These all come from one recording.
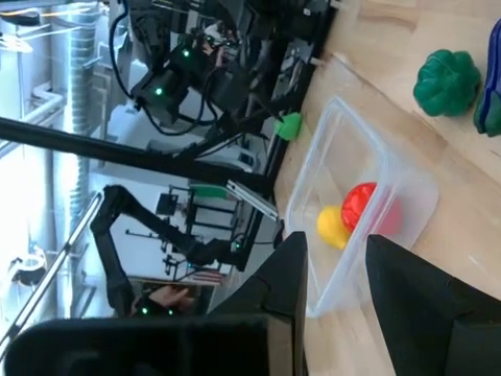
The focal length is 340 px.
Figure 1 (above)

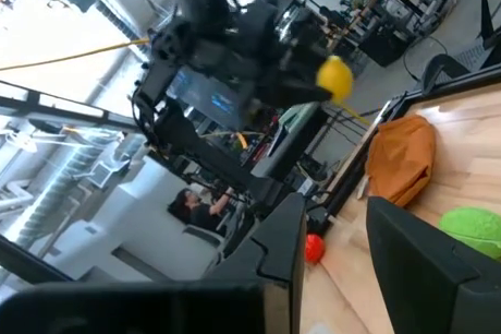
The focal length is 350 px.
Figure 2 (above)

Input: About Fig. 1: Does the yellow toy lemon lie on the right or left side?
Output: right
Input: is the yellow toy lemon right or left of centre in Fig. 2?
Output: right
